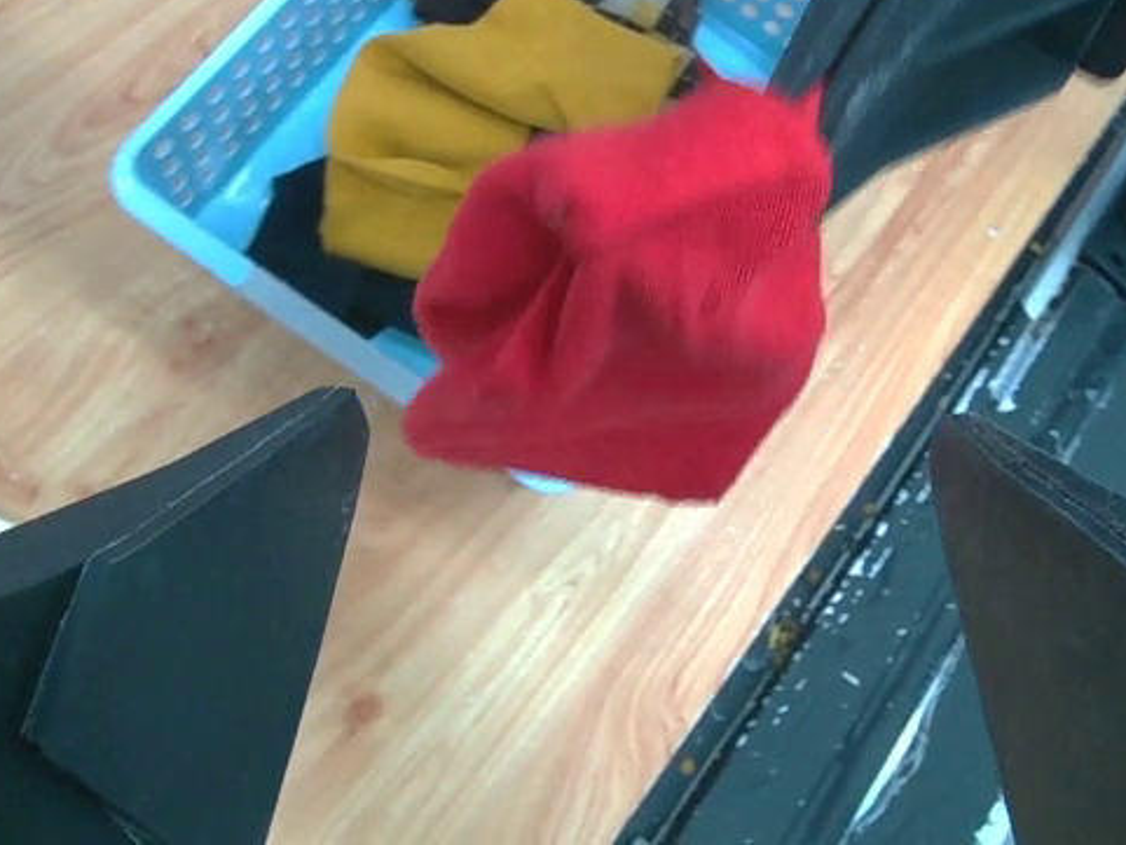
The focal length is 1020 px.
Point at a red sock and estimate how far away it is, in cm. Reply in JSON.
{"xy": [619, 296], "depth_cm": 14.8}
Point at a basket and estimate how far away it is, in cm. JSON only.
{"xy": [239, 125], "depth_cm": 42.7}
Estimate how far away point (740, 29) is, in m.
0.542
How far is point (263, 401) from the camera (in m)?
0.431
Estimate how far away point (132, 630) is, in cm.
8.5
